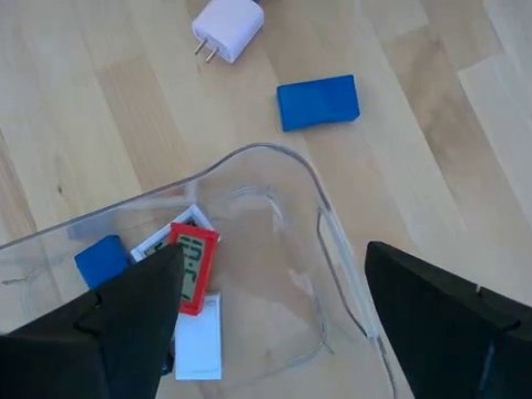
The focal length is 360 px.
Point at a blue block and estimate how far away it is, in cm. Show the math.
Position in the image: (317, 101)
Edges: (280, 109), (356, 96)
Apparent size = √((356 − 280)² + (109 − 96)²) = 77 px
Physical size ≈ 6.3 cm
Distance from the camera = focal length × physical size ÷ apparent size = 360 × 6.3 ÷ 77 = 29.5 cm
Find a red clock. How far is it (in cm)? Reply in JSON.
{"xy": [196, 238], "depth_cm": 26.3}
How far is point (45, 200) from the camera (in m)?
0.304
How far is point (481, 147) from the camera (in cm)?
29.9
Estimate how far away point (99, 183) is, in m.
0.304
